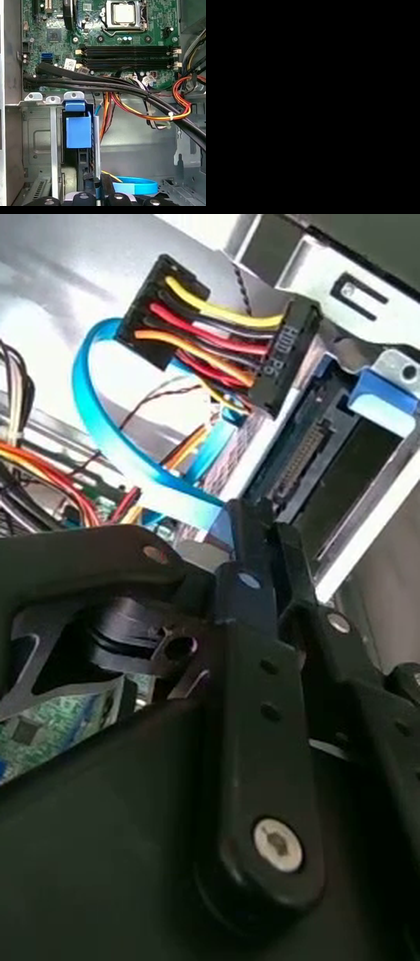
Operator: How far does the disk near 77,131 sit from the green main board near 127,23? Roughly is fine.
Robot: 218mm
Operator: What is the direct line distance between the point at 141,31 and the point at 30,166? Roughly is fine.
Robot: 271mm
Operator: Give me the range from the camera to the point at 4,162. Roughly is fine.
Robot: 159mm
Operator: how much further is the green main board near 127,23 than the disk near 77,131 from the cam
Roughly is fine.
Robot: 150mm
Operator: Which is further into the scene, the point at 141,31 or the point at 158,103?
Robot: The point at 141,31
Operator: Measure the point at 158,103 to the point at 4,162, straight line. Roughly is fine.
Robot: 185mm
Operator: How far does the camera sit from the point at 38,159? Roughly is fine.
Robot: 317mm
